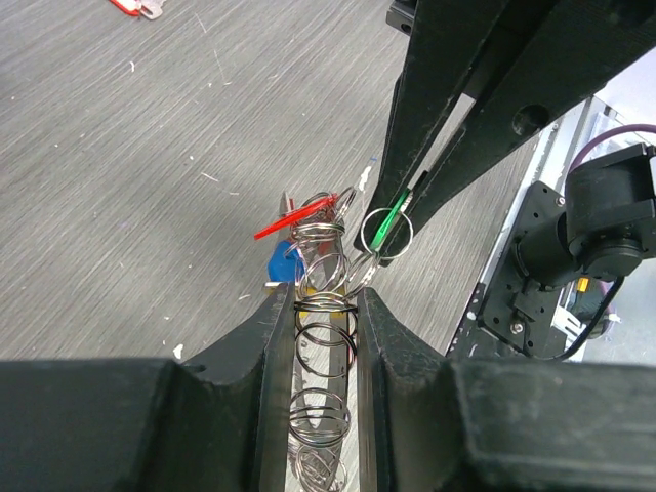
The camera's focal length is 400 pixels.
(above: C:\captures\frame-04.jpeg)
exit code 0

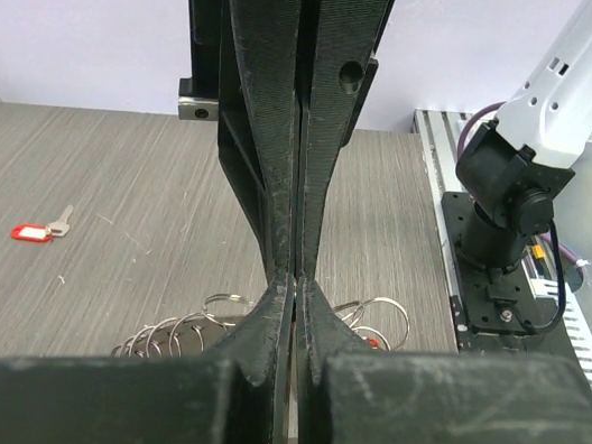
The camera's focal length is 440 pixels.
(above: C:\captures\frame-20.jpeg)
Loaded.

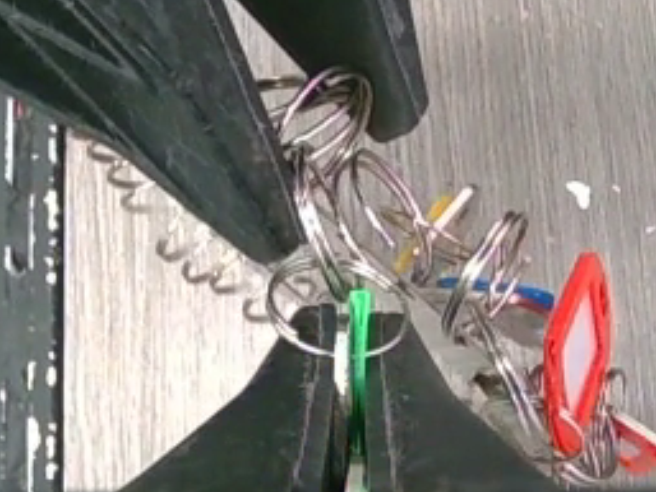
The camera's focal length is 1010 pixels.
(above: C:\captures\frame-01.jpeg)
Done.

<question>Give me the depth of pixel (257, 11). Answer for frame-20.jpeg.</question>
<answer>I'd estimate 12.7 cm.</answer>
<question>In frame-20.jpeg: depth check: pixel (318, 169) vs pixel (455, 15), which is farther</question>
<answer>My answer is pixel (455, 15).</answer>
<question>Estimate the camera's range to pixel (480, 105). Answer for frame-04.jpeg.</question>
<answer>11.1 cm.</answer>
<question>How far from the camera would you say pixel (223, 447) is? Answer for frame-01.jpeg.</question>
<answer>That's 9.3 cm.</answer>
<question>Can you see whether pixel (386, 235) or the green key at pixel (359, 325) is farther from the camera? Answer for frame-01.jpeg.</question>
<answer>Pixel (386, 235) is deeper.</answer>
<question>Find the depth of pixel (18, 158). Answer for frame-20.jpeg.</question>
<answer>Somewhere near 59.4 cm.</answer>
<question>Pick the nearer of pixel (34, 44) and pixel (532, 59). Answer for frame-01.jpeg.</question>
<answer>Pixel (34, 44), I think.</answer>
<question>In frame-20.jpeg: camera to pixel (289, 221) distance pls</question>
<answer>Maybe 14.9 cm.</answer>
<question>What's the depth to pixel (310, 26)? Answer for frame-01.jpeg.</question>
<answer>About 15.0 cm from the camera.</answer>
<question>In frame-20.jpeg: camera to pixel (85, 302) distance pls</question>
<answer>It's roughly 42.8 cm from the lens.</answer>
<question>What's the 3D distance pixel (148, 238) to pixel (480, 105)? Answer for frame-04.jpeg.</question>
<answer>Estimated: 29.0 cm.</answer>
